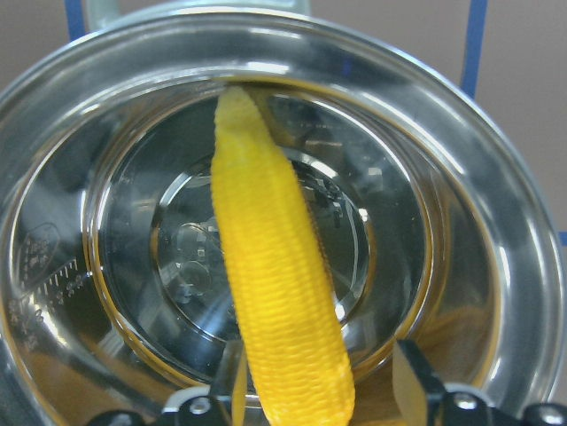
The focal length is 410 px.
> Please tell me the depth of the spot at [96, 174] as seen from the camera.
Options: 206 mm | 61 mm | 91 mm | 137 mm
206 mm
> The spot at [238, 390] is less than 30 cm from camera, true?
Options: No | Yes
Yes
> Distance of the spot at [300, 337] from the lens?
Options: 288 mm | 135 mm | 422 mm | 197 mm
197 mm
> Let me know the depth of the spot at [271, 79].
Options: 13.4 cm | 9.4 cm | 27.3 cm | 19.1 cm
13.4 cm
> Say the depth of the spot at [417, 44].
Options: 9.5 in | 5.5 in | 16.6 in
9.5 in
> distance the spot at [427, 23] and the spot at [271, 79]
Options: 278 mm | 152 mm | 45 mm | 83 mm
152 mm
